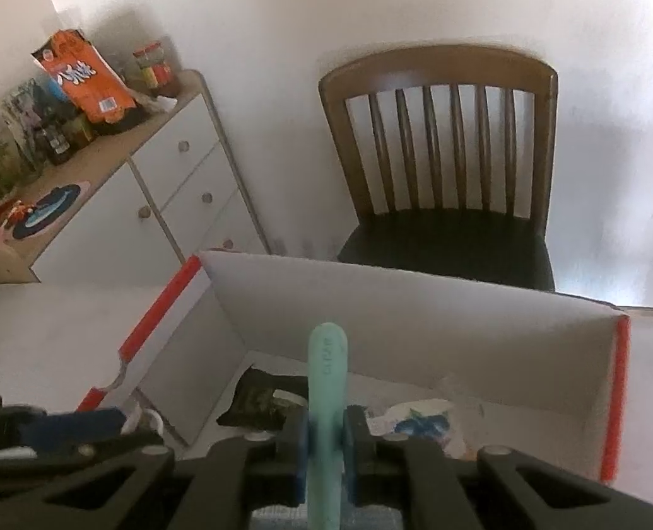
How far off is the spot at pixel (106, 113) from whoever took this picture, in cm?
around 85.5 centimetres

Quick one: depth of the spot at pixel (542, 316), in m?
around 0.228 metres

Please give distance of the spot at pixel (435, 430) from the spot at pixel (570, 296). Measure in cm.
around 10.5 centimetres

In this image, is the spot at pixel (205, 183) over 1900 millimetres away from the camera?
no

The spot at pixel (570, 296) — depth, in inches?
around 8.4 inches

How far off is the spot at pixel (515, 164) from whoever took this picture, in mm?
around 880 millimetres

